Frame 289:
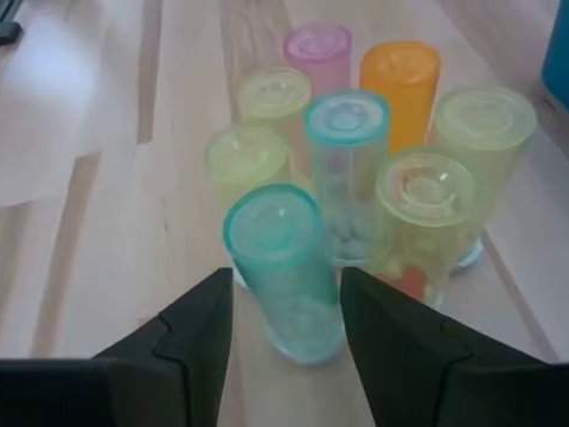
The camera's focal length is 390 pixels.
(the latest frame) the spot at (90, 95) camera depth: 234 mm
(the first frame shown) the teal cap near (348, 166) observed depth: 102 mm
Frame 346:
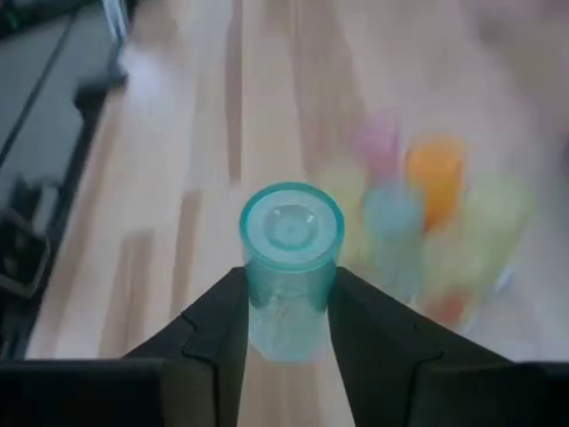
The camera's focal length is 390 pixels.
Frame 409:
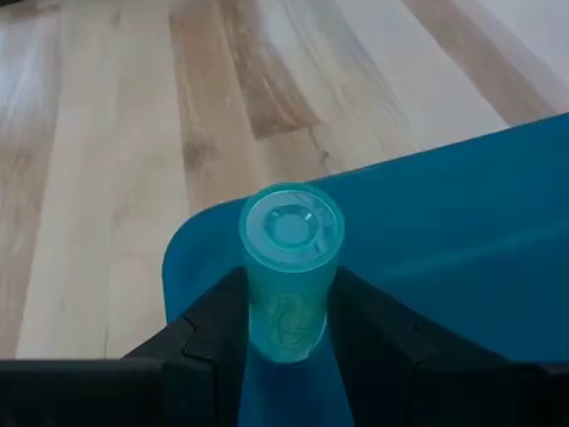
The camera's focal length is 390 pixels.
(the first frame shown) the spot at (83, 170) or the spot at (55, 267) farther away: the spot at (83, 170)
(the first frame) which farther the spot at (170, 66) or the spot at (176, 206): the spot at (170, 66)
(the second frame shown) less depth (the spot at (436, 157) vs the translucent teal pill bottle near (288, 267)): the translucent teal pill bottle near (288, 267)
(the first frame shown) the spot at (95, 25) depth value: 291 mm
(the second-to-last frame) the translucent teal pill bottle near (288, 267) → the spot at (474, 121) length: 205 mm
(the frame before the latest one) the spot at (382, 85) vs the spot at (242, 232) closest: the spot at (242, 232)
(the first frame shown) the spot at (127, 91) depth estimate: 230 mm
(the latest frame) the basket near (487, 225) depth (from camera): 170 mm
